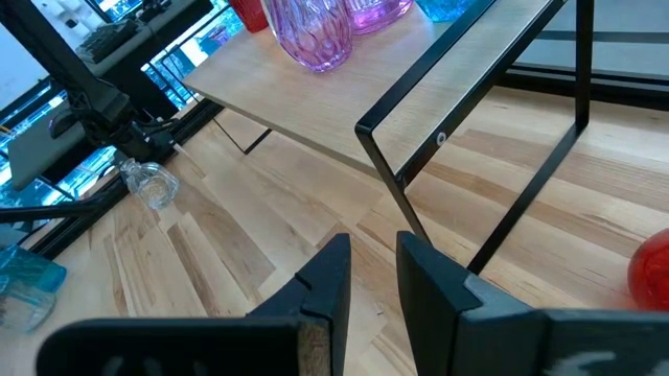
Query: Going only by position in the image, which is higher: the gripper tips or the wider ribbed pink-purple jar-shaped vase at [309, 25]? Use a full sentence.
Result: The wider ribbed pink-purple jar-shaped vase at [309, 25] is higher in the image.
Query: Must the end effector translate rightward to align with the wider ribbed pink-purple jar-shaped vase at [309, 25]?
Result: No.
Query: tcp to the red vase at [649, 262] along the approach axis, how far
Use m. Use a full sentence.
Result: The axial distance from the jaws to the red vase at [649, 262] is 0.072m.
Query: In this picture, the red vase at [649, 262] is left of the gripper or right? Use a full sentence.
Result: To bring the tool in line with the red vase at [649, 262], nudge it right.
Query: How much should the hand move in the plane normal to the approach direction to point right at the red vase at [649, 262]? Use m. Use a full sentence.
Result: Aligning the claw with the red vase at [649, 262] in the gripper's own frame takes 0.169m to the right and 0.053m down.
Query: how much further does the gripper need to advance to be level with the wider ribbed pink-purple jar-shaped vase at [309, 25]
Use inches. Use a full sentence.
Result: The wider ribbed pink-purple jar-shaped vase at [309, 25] lies ahead of the gripper tips, along the gripper axis, by 6.7in.
